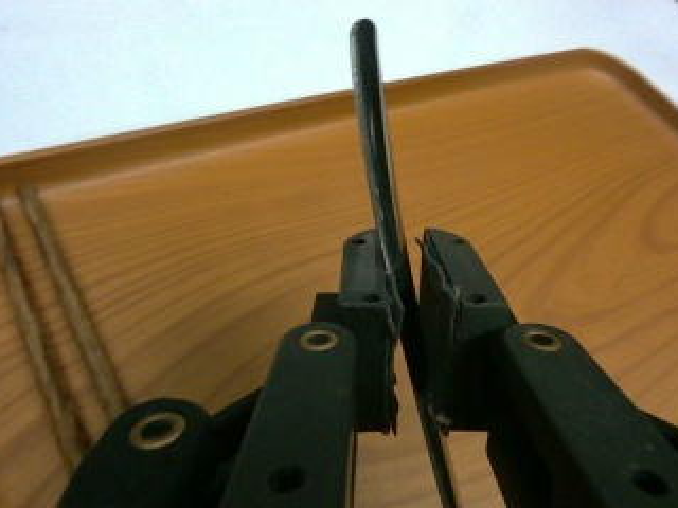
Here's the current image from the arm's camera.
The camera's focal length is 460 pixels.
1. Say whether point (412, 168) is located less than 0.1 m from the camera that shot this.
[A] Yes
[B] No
B
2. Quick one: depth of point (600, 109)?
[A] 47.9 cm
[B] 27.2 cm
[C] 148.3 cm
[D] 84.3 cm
B
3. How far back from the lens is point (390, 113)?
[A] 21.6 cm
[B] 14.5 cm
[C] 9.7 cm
A
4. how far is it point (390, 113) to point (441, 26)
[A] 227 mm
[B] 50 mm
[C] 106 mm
C
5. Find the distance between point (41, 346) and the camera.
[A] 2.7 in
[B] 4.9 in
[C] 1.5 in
B
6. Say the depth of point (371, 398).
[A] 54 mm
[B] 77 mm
B
